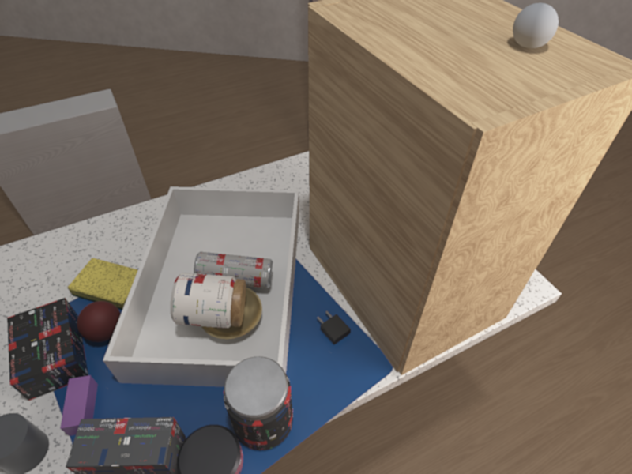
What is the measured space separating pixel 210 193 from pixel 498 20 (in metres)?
0.593

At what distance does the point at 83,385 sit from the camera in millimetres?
662

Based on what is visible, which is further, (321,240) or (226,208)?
(226,208)

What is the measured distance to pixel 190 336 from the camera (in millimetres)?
750

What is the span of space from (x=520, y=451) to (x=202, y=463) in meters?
1.185

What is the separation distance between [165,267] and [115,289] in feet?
0.323

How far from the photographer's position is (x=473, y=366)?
1.578 metres

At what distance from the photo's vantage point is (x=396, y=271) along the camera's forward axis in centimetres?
58.8

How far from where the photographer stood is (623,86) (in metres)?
0.433

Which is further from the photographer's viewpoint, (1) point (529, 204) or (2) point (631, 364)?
(2) point (631, 364)

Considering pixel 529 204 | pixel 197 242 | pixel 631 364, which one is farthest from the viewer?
pixel 631 364

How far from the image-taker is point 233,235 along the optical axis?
0.906 meters

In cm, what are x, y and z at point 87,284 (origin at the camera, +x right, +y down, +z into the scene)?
(-40.9, 8.5, 79.3)

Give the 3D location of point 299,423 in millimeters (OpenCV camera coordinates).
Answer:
(-25, 276, 658)

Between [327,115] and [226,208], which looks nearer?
[327,115]

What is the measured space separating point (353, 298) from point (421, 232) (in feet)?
0.961

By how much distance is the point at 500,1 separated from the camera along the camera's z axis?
1.847ft

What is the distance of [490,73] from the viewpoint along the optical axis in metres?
0.437

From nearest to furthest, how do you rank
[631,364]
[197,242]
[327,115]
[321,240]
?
[327,115] < [321,240] < [197,242] < [631,364]

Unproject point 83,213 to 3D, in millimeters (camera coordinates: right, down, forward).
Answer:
(-1053, -105, 2006)

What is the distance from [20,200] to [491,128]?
6.550 feet

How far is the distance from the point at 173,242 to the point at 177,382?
0.306m

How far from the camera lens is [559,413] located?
1469mm
